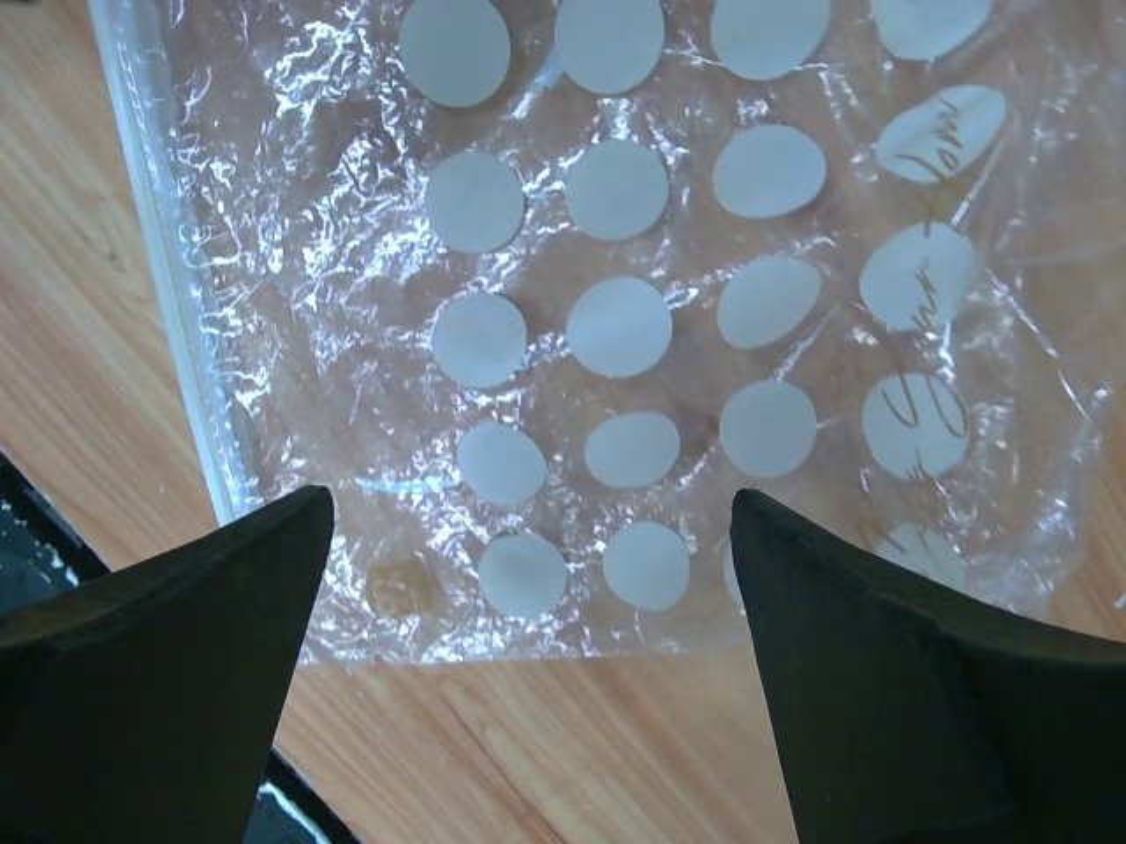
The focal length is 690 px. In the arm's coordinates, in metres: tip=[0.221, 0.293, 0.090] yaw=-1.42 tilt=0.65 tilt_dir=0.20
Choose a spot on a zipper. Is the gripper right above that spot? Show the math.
Zipper: pixel (176, 282)
Going straight down, the gripper lands at: (547, 427)
Offset right in the picture ≈ -0.118 m
Offset up in the picture ≈ 0.047 m
Picture right, in the arm's axes = (cos(yaw), sin(yaw)) = (cos(-1.42), sin(-1.42)) = (0.150, -0.989)
Picture up, in the arm's axes = (-sin(yaw), cos(yaw)) = (0.989, 0.150)
Move = offset right × picture right + offset up × picture up = -0.118 × (0.150, -0.989) + 0.047 × (0.989, 0.150) = (0.029, 0.124) m
New position = tip + move = (0.221, 0.293) + (0.029, 0.124) = (0.250, 0.417) m
Distance to move = √(0.029² + 0.124²) = 0.127 m
Lined up (within 0.02 m)? 0.127 ≥ 0.02, so no
